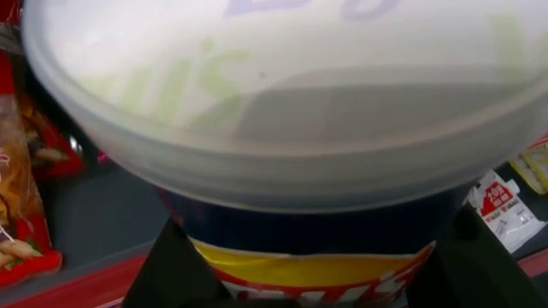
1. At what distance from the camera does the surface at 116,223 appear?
approximately 405 millimeters
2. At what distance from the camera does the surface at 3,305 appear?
approximately 366 millimeters
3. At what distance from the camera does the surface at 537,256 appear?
approximately 688 millimeters
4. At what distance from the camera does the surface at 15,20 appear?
approximately 470 millimeters
